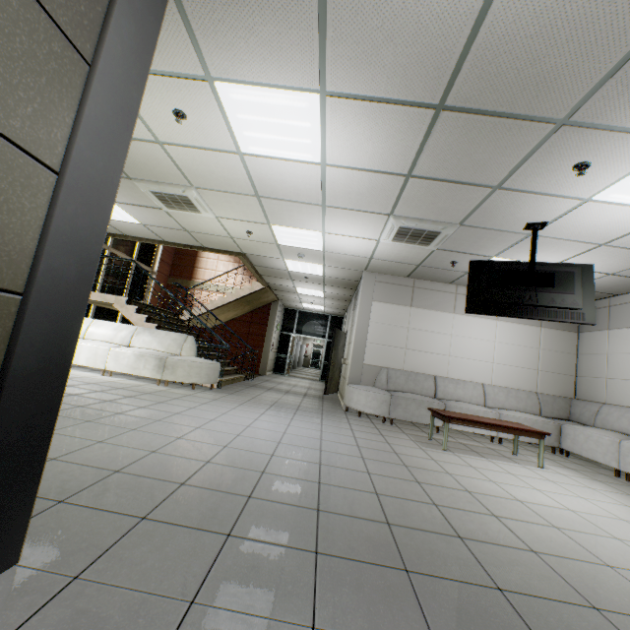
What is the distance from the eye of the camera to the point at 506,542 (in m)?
2.22

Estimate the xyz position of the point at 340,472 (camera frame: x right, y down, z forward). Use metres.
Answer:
(0.24, 1.54, 3.07)

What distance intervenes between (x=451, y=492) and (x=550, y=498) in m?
1.26

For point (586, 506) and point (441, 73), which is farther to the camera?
point (586, 506)

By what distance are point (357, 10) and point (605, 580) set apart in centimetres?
392

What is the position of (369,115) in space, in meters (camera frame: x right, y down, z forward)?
(0.50, -1.81, 2.87)

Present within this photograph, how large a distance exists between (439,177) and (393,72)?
57.4 inches

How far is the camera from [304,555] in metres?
1.71

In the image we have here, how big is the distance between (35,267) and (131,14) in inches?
50.0

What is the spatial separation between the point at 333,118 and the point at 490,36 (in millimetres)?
1339

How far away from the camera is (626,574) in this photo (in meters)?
2.07

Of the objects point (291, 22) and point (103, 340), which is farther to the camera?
point (103, 340)

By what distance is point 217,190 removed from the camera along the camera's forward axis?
4.79 meters

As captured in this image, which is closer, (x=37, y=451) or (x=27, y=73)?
(x=27, y=73)

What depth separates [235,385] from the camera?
27.5ft

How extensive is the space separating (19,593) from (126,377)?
20.3 ft

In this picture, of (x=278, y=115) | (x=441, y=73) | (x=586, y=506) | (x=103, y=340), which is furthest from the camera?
(x=103, y=340)

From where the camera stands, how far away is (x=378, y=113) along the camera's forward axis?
9.27 ft

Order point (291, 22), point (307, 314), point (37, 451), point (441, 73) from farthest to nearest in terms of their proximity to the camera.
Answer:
point (307, 314)
point (441, 73)
point (291, 22)
point (37, 451)

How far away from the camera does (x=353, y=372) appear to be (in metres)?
7.25

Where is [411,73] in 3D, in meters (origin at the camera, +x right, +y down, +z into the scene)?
(0.74, -1.84, 2.39)

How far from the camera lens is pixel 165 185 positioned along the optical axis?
4.82 meters

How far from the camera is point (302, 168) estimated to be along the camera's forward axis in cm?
385
